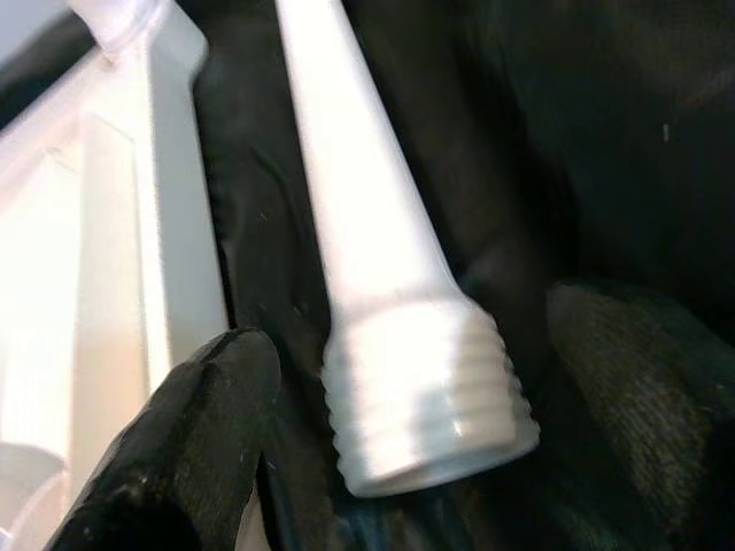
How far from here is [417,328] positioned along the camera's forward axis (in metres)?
0.12

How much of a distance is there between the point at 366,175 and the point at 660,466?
109 millimetres

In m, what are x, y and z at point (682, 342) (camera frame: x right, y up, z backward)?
(0.045, -0.010, -0.066)

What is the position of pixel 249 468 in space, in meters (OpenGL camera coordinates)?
(-0.020, -0.033, -0.078)

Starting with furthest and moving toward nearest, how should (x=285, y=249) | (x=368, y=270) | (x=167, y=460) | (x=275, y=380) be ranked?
(x=285, y=249) → (x=368, y=270) → (x=275, y=380) → (x=167, y=460)

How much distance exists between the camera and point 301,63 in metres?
0.18

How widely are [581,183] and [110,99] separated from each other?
0.23 metres

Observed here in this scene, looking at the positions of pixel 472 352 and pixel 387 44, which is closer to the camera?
pixel 472 352

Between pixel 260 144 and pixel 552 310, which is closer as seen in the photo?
pixel 552 310

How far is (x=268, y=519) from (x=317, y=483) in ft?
0.06

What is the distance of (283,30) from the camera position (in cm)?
19.2

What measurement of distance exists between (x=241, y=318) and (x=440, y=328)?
0.09m

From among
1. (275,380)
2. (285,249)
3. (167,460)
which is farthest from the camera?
(285,249)

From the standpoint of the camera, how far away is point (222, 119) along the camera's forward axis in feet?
0.83

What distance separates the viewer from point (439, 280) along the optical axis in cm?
13.2

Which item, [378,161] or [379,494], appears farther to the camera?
[378,161]

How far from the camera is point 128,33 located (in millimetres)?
251

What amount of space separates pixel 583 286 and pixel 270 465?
0.336 ft

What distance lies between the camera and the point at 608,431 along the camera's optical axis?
7.6cm

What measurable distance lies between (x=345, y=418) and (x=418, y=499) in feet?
0.11

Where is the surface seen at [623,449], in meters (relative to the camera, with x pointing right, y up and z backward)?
(0.039, -0.028, -0.072)

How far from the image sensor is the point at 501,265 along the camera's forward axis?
0.15 metres

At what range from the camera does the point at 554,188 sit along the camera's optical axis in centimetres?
15.6
